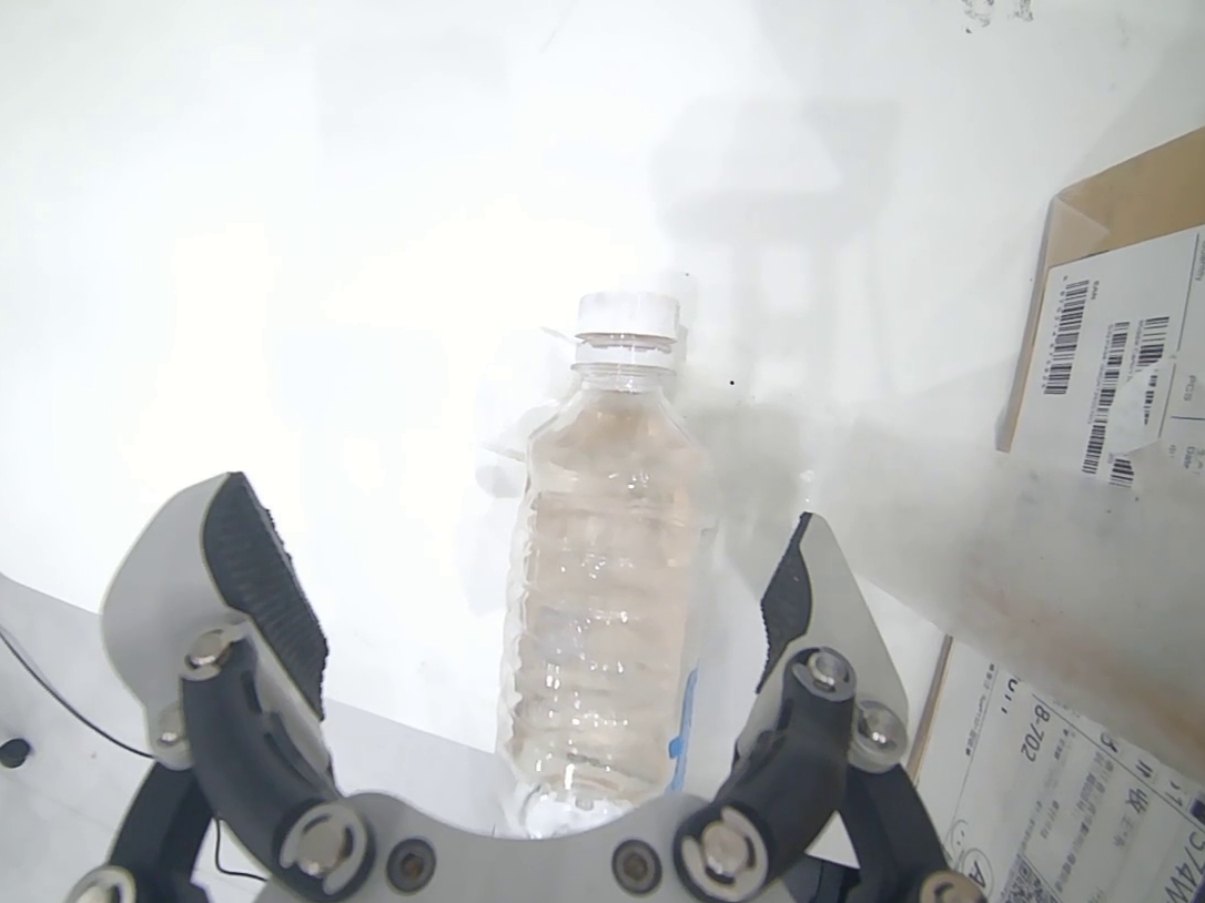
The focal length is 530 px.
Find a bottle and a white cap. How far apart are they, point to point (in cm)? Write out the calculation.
Bottle: pixel (615, 521), depth ≈ 15.2 cm
White cap: pixel (629, 314), depth ≈ 14.7 cm
Offset in the image plane ≈ 5.8 cm
Depth offset = 15.2 - 14.7 = 0.5 cm
Straight-line distance = √(offset in the image plane² + depth offset²) = √(5.8² + 0.5²) = 5.8 cm
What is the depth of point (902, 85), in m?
0.158
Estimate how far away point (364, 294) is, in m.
0.202
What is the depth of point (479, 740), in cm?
23.4
